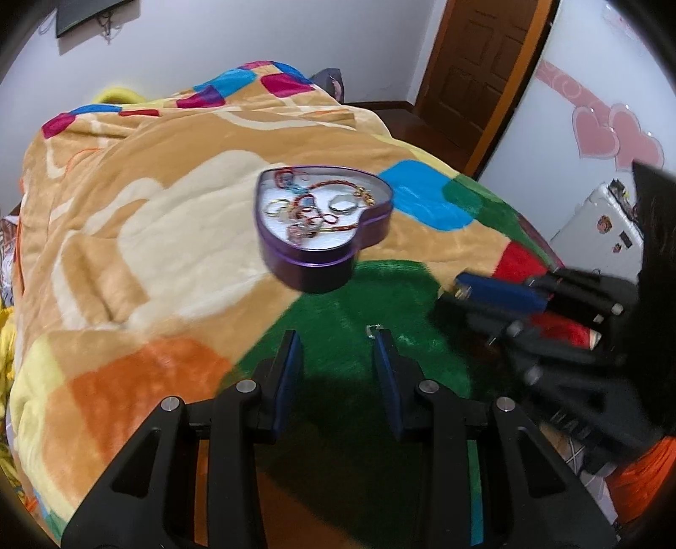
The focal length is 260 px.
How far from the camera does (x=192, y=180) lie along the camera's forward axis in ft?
0.661

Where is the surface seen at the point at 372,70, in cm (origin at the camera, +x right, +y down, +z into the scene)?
(24.0, -140.7, 140.3)

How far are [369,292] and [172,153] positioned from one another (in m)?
0.230

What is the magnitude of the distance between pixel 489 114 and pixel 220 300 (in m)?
1.917

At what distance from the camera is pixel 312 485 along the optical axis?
87mm

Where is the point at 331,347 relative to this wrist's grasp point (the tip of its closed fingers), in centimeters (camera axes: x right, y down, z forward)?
(-0.3, 0.6, 0.7)

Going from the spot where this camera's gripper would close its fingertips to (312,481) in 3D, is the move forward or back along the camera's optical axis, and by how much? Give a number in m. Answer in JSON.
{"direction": "back", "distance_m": 0.042}

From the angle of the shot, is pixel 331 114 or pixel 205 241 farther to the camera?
pixel 331 114

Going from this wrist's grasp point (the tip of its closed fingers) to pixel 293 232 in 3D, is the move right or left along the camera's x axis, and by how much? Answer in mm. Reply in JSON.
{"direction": "left", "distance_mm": 27}

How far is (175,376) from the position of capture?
0.113 m

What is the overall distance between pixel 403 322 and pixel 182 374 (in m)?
0.131

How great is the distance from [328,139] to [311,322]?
223 mm

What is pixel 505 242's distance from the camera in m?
0.202

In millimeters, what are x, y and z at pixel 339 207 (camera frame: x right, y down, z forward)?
(1, -46, 182)

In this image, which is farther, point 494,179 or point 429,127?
point 429,127

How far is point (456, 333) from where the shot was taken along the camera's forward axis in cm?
14.9

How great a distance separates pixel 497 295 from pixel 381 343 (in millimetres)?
82

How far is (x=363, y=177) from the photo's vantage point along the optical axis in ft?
0.635

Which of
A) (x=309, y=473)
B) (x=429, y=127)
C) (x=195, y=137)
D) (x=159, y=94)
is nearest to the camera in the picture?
(x=309, y=473)

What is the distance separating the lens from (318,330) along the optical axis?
144 millimetres

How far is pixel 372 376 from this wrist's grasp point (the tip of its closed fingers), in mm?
27

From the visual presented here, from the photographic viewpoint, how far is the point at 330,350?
137 mm

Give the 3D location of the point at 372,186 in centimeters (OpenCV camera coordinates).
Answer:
(2.6, -6.5, 19.0)

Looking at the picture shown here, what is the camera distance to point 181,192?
19.5 centimetres

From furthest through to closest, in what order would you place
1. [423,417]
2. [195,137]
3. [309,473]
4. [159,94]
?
[159,94], [195,137], [309,473], [423,417]

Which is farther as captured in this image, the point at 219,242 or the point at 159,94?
the point at 159,94

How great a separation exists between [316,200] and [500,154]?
114.6 cm
